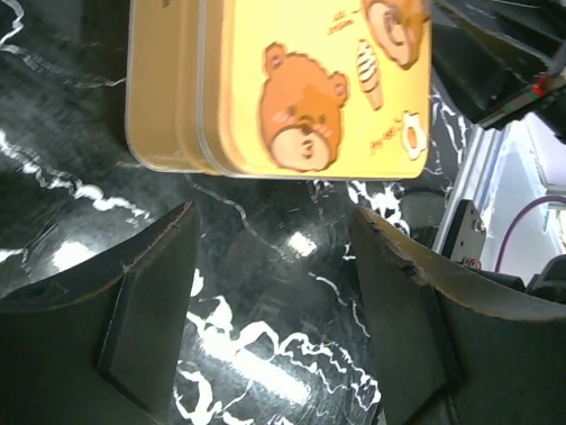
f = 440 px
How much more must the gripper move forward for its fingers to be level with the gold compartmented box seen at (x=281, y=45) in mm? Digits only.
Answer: 73
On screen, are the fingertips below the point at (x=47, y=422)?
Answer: no
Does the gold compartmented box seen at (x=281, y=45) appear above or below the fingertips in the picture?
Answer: above
